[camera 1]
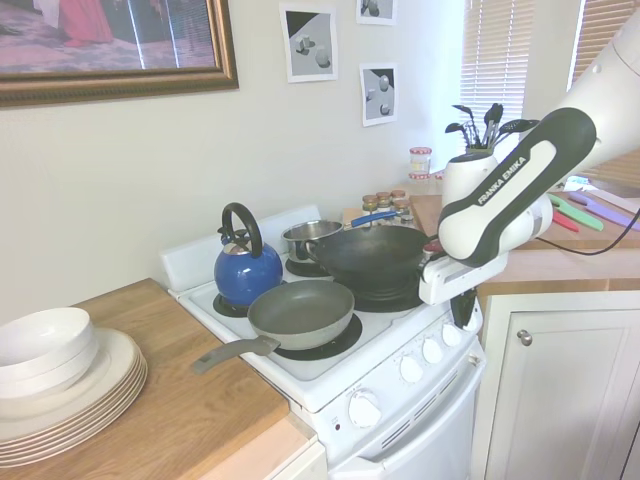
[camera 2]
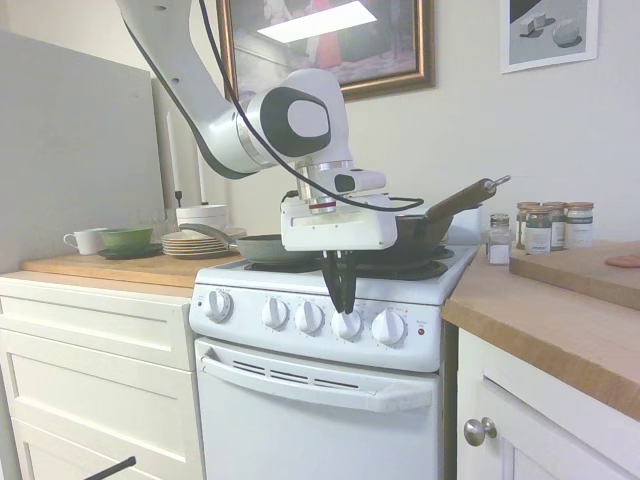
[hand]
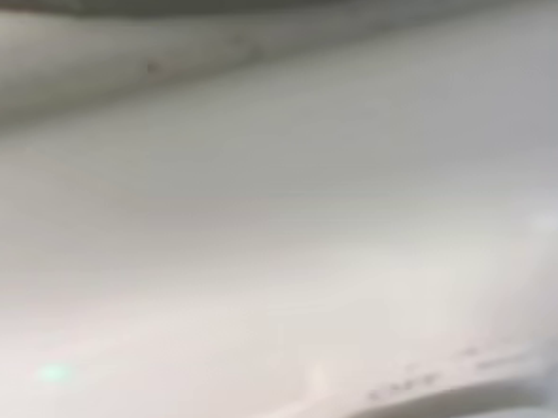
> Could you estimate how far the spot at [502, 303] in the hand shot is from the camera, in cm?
13 centimeters, roughly.
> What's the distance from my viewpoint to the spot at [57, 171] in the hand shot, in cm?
I'd say 11 centimeters.
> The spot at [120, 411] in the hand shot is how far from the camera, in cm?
It's about 12 centimeters away.
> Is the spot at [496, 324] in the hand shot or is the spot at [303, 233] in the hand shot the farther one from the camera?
The spot at [496, 324] in the hand shot, I'd say.
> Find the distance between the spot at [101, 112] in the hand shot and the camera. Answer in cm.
I'd say 11 centimeters.
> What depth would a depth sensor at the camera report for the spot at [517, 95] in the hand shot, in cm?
About 11 centimeters.
